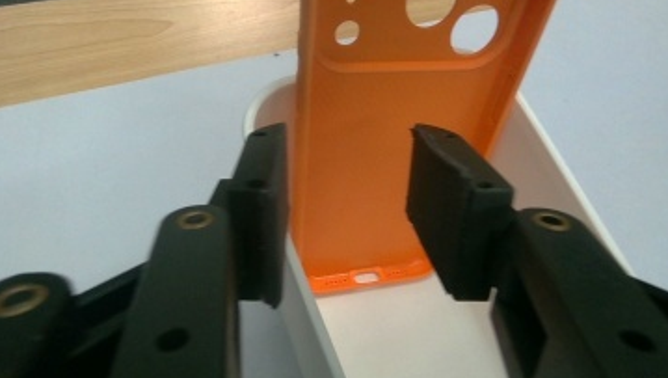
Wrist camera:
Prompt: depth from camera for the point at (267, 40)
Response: 28.3 cm

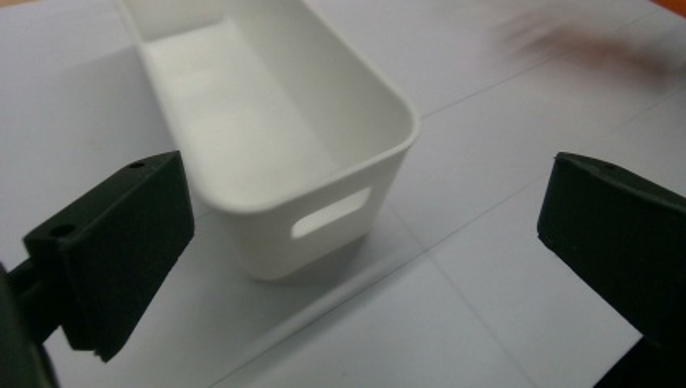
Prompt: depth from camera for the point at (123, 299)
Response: 6.4 cm

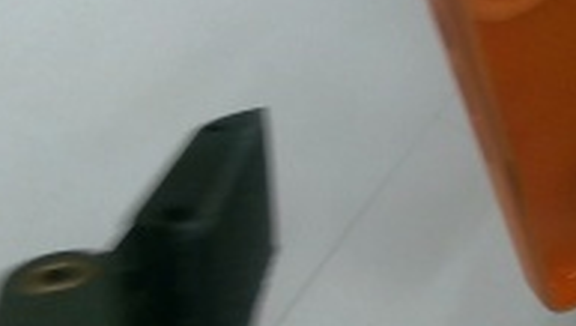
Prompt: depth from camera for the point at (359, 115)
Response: 31.4 cm

